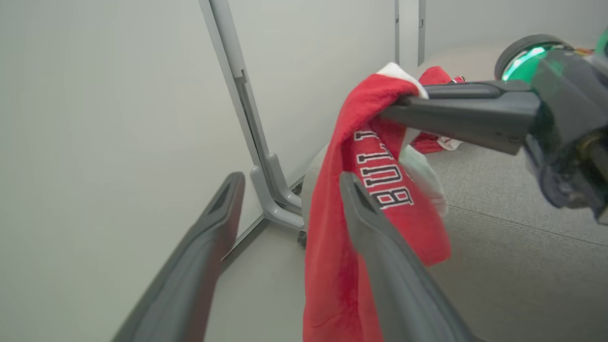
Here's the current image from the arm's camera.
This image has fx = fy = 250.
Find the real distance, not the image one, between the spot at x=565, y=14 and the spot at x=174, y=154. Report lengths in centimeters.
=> 129.9
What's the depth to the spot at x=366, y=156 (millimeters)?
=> 134
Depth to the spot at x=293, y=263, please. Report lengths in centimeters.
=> 71.3
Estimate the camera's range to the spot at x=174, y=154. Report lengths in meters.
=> 0.531
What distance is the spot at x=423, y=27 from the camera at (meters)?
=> 1.210
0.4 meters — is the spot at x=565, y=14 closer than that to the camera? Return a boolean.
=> False
